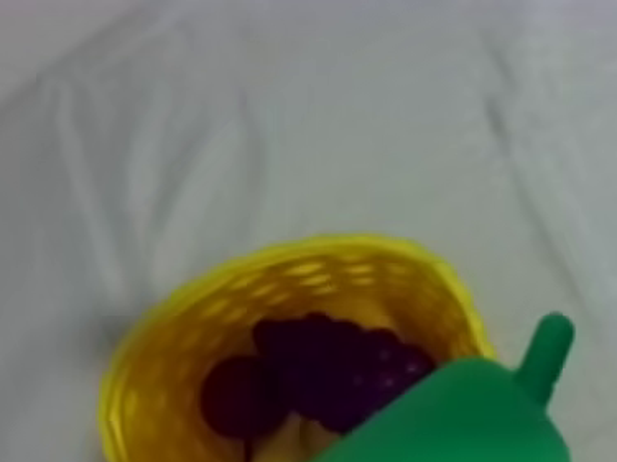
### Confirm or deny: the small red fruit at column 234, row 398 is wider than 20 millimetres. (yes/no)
Yes.

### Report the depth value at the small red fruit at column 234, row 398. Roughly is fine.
~0.35 metres.

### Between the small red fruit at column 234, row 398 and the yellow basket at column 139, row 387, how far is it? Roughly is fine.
~0.06 metres.

